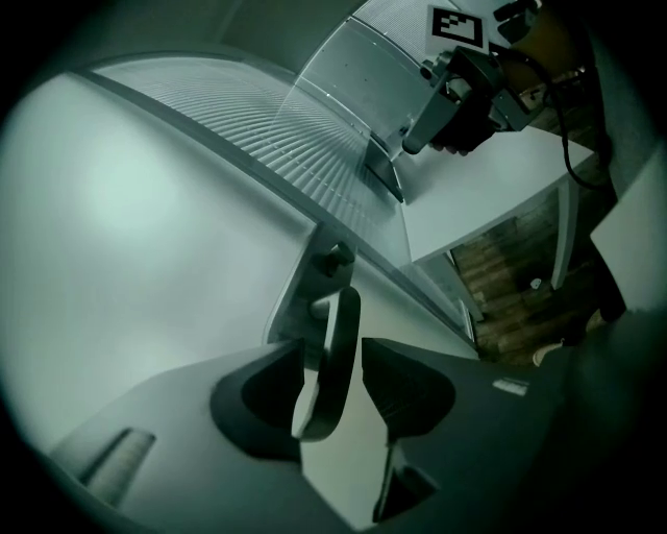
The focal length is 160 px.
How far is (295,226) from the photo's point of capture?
0.797ft

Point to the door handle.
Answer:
(336, 313)

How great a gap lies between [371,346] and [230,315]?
13.9cm

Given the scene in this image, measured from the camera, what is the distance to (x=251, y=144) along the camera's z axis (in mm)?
266

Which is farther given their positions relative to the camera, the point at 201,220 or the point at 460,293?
the point at 460,293

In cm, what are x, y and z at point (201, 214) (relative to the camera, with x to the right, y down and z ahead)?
(-16.5, -6.3, 15.6)

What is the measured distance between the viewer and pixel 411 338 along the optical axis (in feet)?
1.031

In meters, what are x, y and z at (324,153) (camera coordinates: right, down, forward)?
(-0.033, -0.371, 0.459)

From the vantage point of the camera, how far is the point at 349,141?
75.9 centimetres

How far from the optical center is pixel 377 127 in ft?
5.693

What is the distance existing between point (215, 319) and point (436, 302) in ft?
1.870

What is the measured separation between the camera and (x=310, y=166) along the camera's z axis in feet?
1.201

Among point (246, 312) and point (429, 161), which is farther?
point (429, 161)

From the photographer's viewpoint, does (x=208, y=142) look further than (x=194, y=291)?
Yes

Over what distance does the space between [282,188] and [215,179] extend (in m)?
0.106

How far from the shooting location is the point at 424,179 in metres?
0.572

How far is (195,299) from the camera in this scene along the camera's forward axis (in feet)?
0.399

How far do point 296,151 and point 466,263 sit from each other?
120.7 cm
